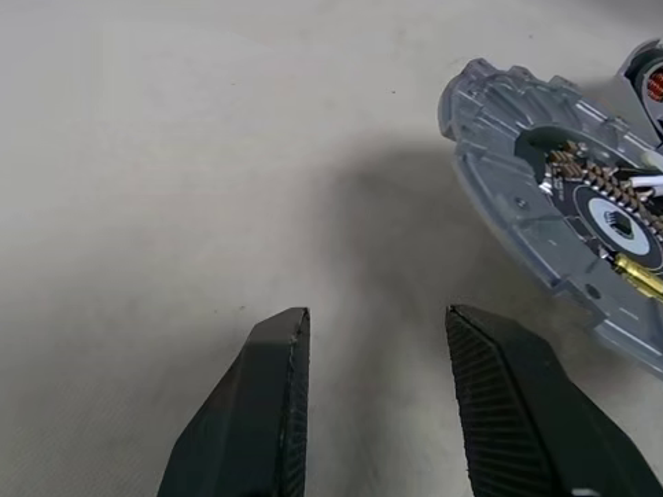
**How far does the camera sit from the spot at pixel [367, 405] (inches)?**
4.7 in

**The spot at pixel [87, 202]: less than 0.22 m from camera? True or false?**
True

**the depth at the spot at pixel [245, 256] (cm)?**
14.0 cm

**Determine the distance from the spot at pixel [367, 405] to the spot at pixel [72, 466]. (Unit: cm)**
6.2 cm

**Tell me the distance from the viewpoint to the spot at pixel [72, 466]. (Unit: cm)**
10.2 cm

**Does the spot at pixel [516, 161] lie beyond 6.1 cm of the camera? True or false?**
True

